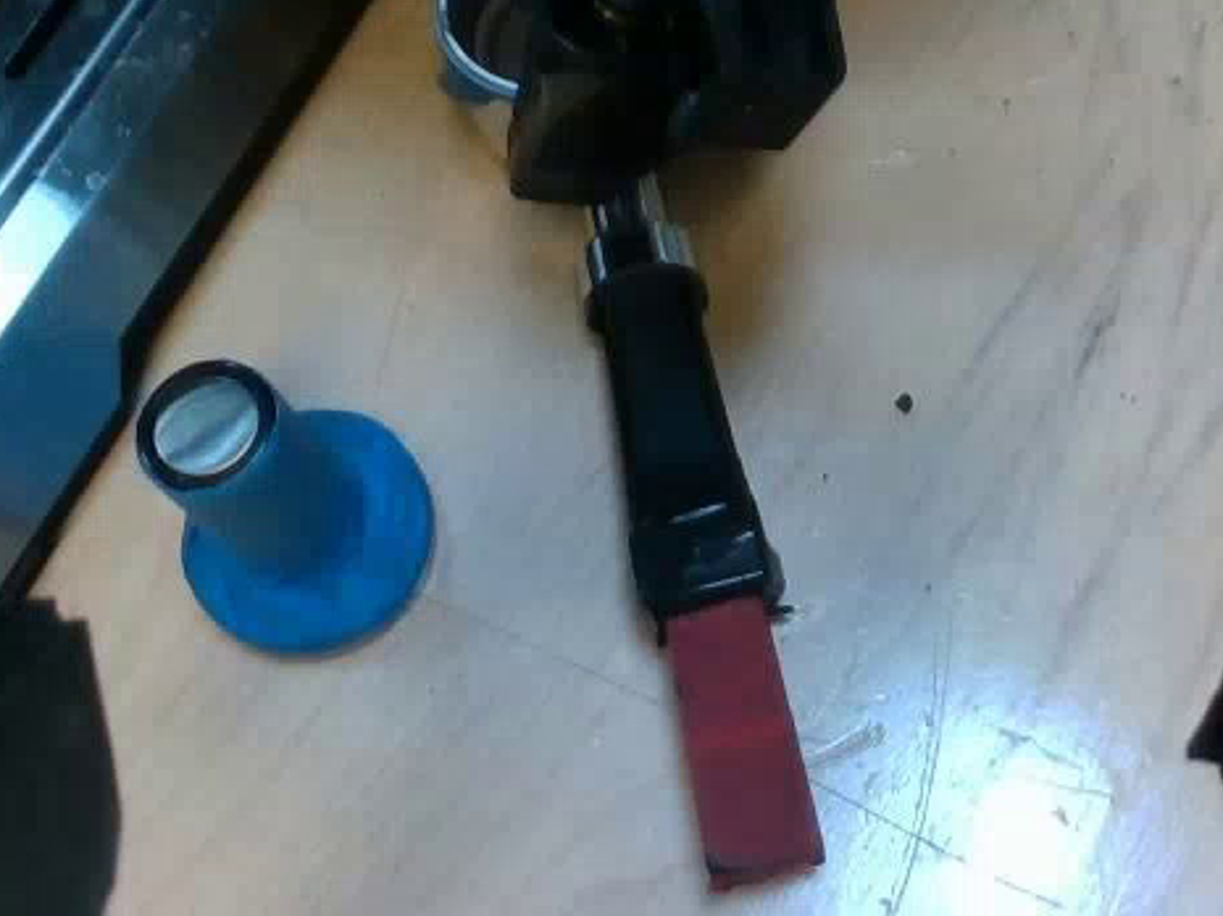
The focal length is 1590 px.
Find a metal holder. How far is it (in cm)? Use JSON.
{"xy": [677, 430], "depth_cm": 30.9}
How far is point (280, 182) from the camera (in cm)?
37.1
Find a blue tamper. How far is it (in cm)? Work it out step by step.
Pixel: (287, 509)
Opposite edges: (182, 541), (409, 451)
Size in the image = sqrt((409 - 182)^2 + (541 - 451)^2) = 244 px
Actual size ≈ 4.8 cm
Distance from the camera = focal length * actual size / size in the image = 1590 * 4.8 / 244 = 31.3 cm
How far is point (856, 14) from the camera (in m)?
0.373
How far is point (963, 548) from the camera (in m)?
0.320
